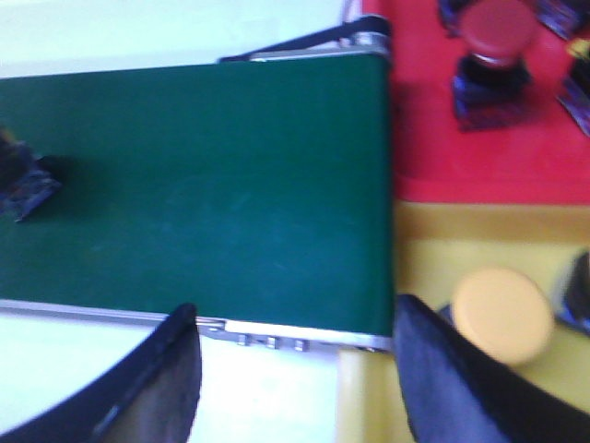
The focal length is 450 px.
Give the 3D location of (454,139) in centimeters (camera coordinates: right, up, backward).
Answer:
(10.6, 4.6, -29.7)

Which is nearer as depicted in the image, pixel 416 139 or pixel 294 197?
pixel 294 197

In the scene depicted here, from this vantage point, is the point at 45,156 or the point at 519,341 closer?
the point at 519,341

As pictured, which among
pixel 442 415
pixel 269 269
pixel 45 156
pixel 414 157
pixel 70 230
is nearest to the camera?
pixel 442 415

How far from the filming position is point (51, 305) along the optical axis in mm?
238

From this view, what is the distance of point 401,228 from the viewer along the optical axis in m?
0.272

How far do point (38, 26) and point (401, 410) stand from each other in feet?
1.425

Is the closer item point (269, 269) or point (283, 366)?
point (269, 269)

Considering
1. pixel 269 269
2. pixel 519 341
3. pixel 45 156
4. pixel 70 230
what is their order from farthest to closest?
pixel 45 156 → pixel 70 230 → pixel 269 269 → pixel 519 341

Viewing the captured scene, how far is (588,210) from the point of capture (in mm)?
240

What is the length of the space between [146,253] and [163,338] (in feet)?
0.495

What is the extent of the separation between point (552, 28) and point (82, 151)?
1.030ft

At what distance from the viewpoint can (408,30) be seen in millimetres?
335

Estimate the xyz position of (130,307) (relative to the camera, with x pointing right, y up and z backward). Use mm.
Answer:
(-81, -48, -229)

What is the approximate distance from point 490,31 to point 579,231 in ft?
0.387

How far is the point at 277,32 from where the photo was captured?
36.5 centimetres

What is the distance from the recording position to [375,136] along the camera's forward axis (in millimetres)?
236

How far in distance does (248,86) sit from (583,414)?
229mm

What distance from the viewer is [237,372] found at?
27.8 centimetres

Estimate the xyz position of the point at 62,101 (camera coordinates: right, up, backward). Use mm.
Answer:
(-142, 68, -283)

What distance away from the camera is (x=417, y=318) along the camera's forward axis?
10.1 cm

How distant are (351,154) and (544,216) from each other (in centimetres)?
11.1

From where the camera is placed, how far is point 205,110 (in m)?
0.261
